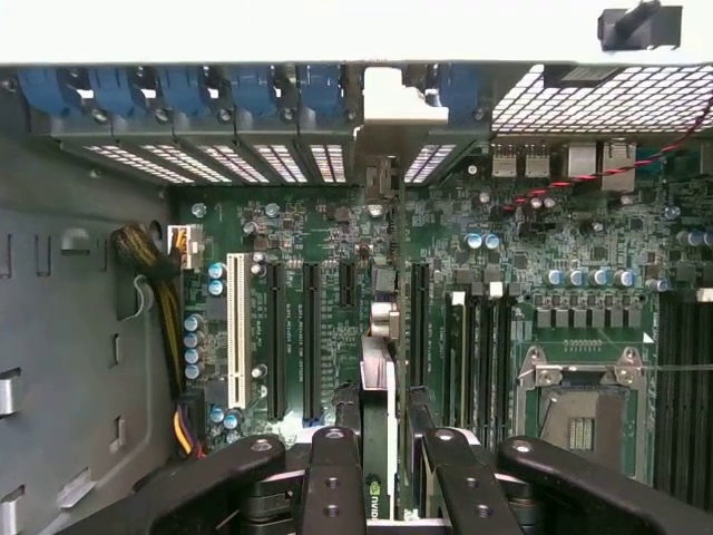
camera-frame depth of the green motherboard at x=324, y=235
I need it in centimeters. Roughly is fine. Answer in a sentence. I'd say 25 cm.
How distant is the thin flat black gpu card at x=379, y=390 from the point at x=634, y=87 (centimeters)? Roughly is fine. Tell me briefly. Estimated: 14 cm.
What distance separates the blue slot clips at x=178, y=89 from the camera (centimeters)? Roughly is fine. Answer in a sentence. I'd say 13 cm.
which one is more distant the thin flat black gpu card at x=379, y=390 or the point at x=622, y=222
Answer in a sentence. The point at x=622, y=222 is more distant.
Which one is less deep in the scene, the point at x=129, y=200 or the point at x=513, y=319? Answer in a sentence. The point at x=129, y=200 is in front.
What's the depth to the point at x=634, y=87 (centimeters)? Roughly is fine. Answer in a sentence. I'd estimate 15 cm.
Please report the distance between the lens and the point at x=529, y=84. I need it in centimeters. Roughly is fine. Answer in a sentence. I'd estimate 15 cm.
